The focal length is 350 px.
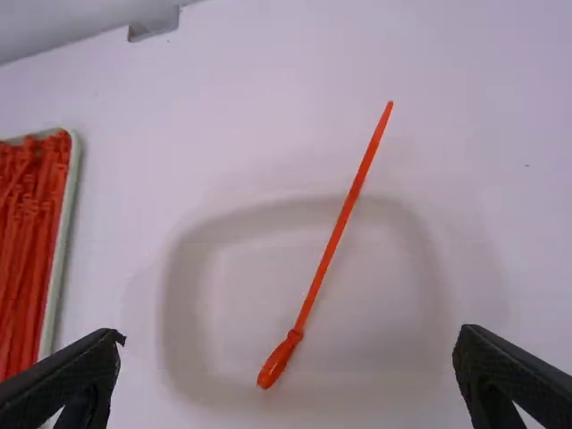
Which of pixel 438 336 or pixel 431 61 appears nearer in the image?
pixel 438 336

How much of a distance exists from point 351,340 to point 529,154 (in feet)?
0.59

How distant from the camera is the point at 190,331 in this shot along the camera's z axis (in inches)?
10.09

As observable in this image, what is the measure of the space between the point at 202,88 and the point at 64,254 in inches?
8.04

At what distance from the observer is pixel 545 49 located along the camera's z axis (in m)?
0.27

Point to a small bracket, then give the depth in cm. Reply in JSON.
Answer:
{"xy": [152, 27], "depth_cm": 40.0}

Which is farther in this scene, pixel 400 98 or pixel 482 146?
pixel 400 98

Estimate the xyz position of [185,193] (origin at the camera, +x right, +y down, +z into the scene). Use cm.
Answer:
(-9.0, -2.2, 31.1)

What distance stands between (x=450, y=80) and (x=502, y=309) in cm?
17.9

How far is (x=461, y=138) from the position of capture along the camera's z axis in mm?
263

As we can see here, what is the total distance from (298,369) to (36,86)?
0.44m

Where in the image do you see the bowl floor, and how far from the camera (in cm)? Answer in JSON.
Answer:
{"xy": [241, 304], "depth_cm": 26.3}

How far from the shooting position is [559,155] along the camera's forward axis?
9.48 inches

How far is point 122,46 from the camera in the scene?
0.40 meters

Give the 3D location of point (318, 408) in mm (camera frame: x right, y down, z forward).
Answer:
(20, 123, 225)

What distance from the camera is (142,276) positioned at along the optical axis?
24.8 cm

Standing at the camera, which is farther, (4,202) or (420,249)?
(4,202)

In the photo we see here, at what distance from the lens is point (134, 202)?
1.057 ft

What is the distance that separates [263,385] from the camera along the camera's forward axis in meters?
0.23
